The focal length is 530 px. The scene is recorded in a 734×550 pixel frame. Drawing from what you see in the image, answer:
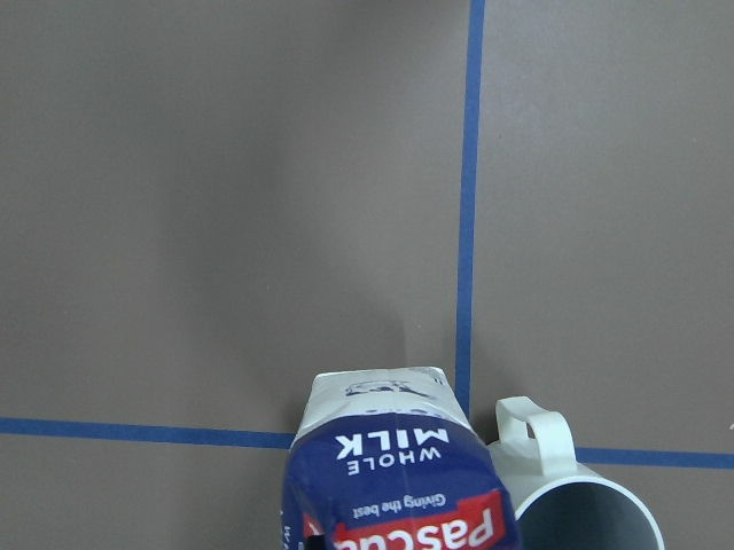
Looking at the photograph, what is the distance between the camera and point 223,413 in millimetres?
341

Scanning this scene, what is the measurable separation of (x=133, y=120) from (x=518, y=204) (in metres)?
0.260

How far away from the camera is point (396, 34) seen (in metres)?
0.361

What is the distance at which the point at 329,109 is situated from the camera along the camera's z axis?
35.6 centimetres

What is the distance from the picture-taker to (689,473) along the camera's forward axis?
0.353 metres

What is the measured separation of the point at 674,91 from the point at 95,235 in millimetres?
402

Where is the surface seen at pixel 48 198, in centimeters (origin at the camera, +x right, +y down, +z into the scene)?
(-20.6, -5.1, 34.4)

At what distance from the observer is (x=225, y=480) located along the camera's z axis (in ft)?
1.112

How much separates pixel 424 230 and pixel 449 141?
2.47 inches

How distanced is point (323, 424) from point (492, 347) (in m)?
0.193

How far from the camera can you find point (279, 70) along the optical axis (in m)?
0.355

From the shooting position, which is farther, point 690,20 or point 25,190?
point 690,20

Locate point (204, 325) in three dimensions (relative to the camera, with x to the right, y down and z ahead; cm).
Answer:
(-10.5, 3.1, 34.4)

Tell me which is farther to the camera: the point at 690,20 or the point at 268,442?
the point at 690,20

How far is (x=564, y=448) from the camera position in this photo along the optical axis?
26.8 centimetres

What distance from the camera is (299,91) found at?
1.166ft

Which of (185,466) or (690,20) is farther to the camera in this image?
(690,20)

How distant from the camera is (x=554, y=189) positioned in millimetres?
360

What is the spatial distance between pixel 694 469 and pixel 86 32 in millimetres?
496

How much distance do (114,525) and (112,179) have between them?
22.0 cm

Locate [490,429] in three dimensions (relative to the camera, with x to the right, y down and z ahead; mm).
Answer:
(80, 99, 349)
